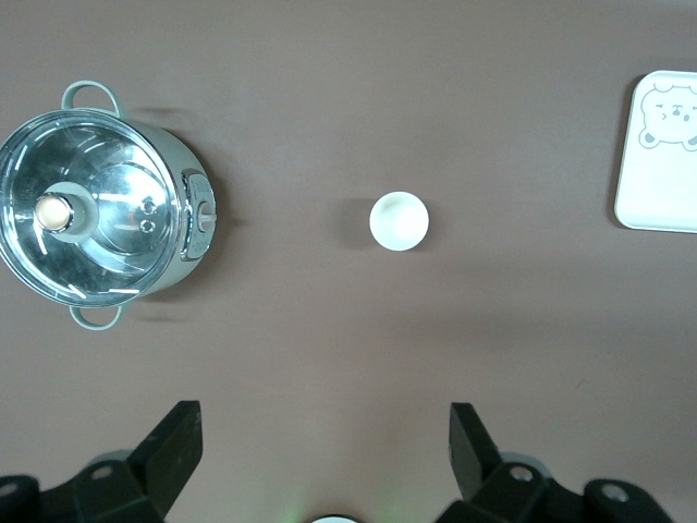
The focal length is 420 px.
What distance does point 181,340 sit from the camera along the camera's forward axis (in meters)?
0.674

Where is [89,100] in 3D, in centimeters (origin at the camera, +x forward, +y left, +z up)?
(61.9, 38.8, 24.5)

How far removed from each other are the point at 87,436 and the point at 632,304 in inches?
35.69

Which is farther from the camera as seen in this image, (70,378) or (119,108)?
(70,378)

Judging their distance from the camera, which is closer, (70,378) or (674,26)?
(674,26)

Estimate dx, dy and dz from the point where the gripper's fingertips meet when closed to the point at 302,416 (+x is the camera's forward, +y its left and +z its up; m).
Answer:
(0.523, 0.071, -0.183)

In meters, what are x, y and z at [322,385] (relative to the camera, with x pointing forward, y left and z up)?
(0.678, 0.047, -0.191)

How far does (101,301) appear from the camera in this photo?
1.750ft

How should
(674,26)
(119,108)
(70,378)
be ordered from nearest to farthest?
(119,108) → (674,26) → (70,378)

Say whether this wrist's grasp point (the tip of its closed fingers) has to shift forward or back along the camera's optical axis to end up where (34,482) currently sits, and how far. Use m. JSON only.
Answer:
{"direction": "back", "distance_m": 0.055}

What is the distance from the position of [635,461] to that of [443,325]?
0.392 meters

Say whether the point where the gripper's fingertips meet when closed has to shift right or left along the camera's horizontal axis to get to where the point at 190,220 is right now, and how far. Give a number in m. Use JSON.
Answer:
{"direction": "left", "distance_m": 0.193}

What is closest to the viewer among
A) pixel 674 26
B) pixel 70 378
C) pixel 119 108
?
pixel 119 108

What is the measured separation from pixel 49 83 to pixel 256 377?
0.540 m

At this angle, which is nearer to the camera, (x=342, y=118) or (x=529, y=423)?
(x=342, y=118)

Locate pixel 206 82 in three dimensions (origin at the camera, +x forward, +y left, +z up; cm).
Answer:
(61.2, 21.2, 26.8)

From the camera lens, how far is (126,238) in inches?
22.60

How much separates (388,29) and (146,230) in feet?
1.419

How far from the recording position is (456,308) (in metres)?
0.653

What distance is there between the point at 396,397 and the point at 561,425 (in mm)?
270

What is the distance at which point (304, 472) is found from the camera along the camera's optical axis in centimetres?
70.2

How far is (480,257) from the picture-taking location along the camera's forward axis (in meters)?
0.640

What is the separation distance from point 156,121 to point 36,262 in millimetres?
254

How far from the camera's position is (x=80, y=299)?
535 mm

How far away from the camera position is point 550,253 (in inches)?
25.04

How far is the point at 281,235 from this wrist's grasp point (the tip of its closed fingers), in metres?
0.501

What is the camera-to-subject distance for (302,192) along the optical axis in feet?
2.077
